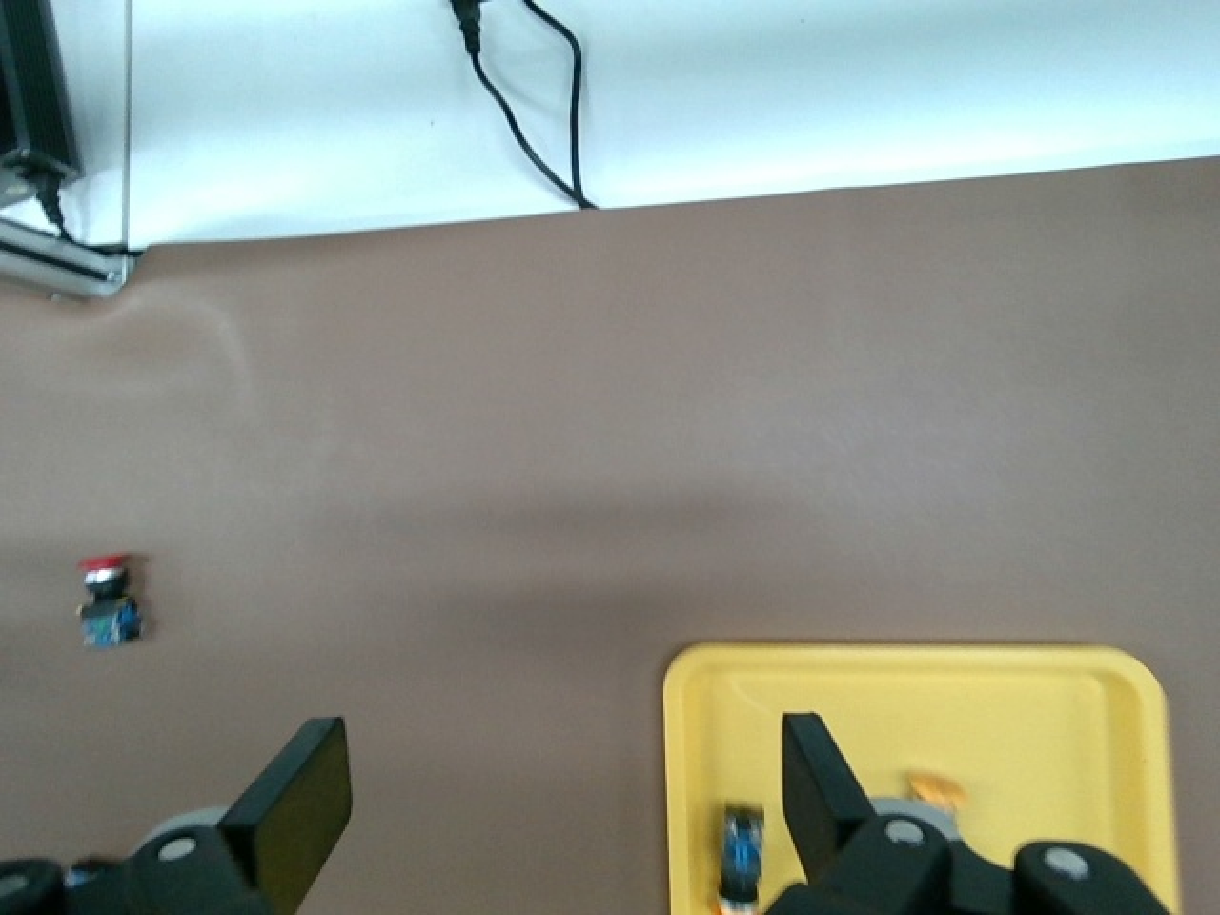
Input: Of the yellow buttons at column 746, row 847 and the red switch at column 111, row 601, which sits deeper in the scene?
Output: The red switch.
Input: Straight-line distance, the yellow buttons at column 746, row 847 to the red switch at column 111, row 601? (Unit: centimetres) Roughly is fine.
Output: 58 cm
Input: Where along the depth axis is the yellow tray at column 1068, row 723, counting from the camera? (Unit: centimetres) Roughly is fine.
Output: It's 52 cm away.
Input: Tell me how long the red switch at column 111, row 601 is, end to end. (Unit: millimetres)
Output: That's around 76 mm.
